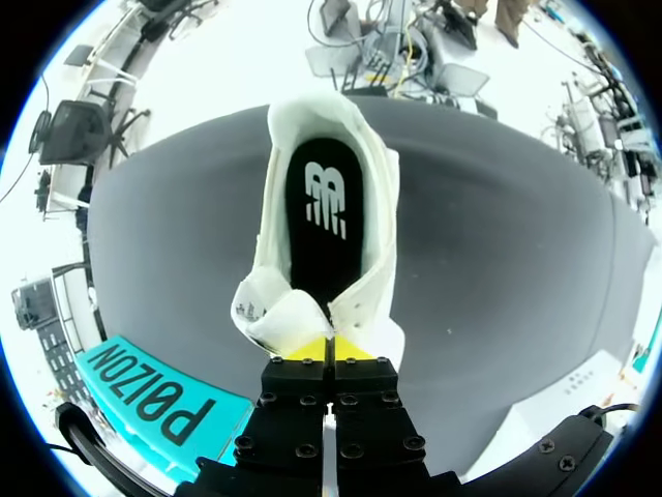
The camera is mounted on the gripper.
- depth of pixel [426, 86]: 700 millimeters
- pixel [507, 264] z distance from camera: 189 millimeters
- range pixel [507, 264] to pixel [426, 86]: 951 millimeters
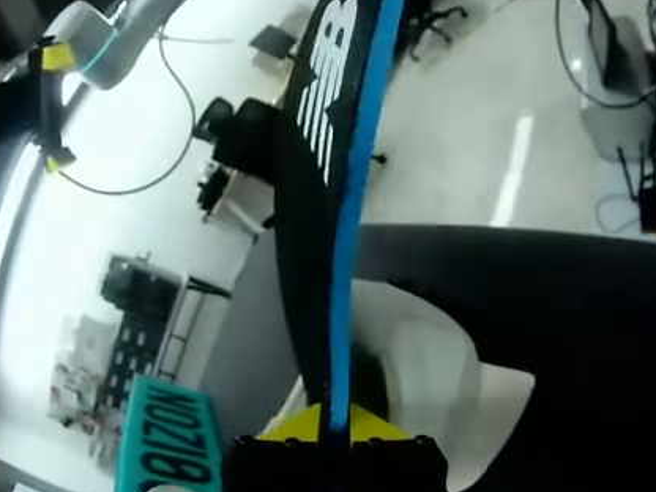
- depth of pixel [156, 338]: 2287 millimeters
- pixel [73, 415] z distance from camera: 2230 millimeters
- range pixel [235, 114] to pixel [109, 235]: 1634 millimeters
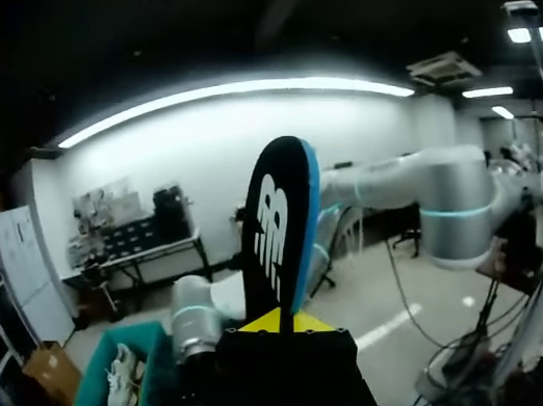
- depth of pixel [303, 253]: 105 millimeters
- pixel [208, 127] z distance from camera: 2844 millimeters
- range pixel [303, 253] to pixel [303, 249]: 2 millimeters
